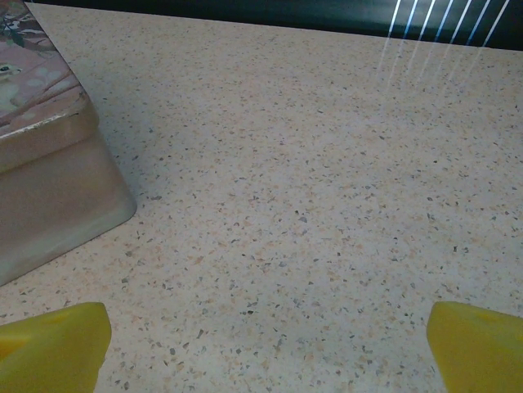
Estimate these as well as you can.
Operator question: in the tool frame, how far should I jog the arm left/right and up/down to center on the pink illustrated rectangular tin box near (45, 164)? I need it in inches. 4.1 to the left / 0.8 up
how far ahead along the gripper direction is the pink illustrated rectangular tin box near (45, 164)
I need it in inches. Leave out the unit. 2.9
